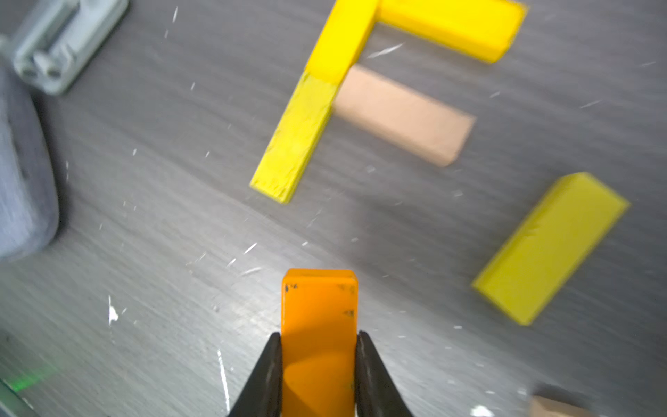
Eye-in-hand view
**Question:** distance from camera to the yellow block @ (580, 209)?
Options: 3.8 centimetres | 13.4 centimetres | 7.1 centimetres
**Answer:** 13.4 centimetres

**Question:** How wide is the yellow plank @ (283, 162) where the fingers would close on it?
**Answer:** 3.0 centimetres

**Question:** Where along the depth axis is the yellow plank @ (283, 162), counting from the camera?
Options: 16.1 centimetres | 29.7 centimetres
**Answer:** 16.1 centimetres

**Question:** What is the longest dimension of the yellow plank @ (283, 162)?
Options: 8.4 centimetres | 5.1 centimetres
**Answer:** 8.4 centimetres

**Question:** How big is the tan block @ (376, 103) along its longest side?
Options: 8.7 centimetres | 4.0 centimetres
**Answer:** 8.7 centimetres

